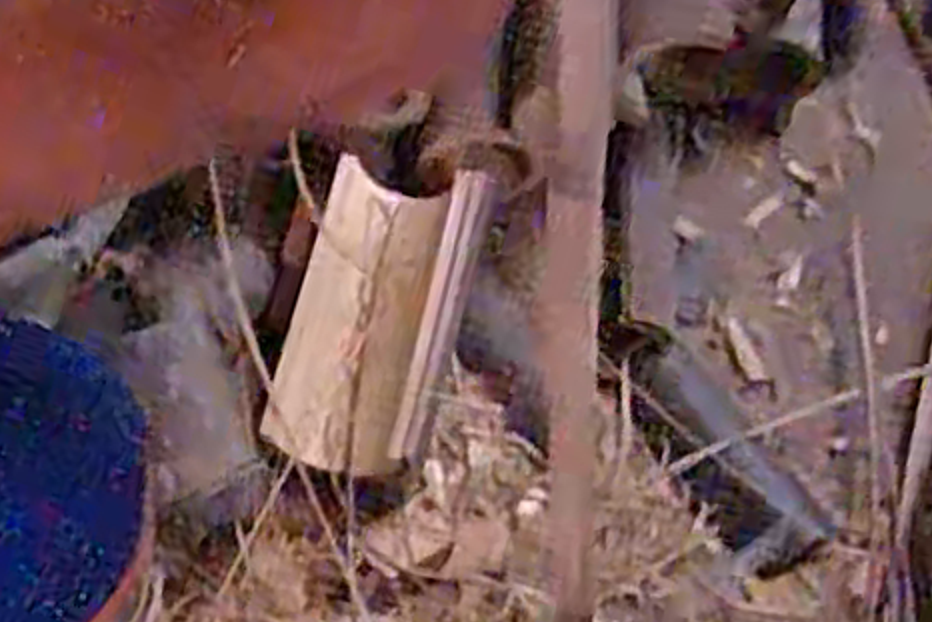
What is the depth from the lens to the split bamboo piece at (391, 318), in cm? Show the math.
Edge pixels: (462, 172), (364, 480)
Real span across the line of sight ≈ 18.5 cm
Apparent span = √((462 - 364)² + (480 - 172)²) = 323 px
Focal length ≈ 1270 px
Depth = focal length × real span / apparent span = 1270 × 18.5 / 323 = 72.7 cm
